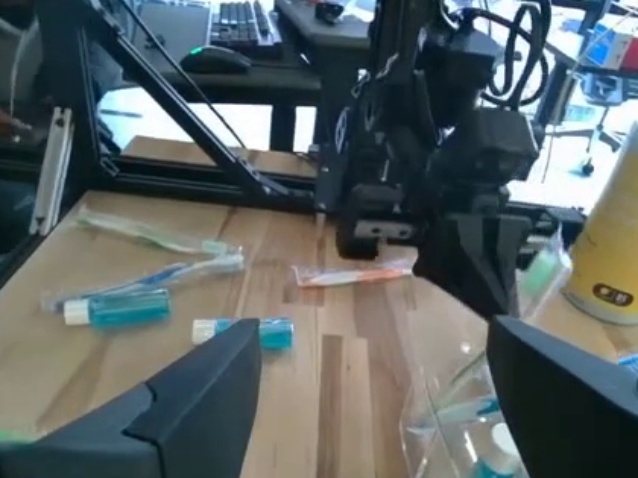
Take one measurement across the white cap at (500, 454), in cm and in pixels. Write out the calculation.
Real size ~ 2.7 cm
Edge pixels: (491, 429), (508, 473)
Size in the image = sqrt((508 - 491)**2 + (473 - 429)**2) = 47 px
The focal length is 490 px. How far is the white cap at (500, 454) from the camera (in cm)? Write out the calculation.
Depth = focal length * real size / size in the image = 490 * 2.7 / 47 = 28.1 cm
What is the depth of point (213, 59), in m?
0.895
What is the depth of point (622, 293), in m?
0.530
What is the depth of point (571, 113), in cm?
313.2
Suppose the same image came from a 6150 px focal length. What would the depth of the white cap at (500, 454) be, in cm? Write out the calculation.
Depth = focal length * real size / size in the image = 6150 * 2.7 / 47 = 353.3 cm
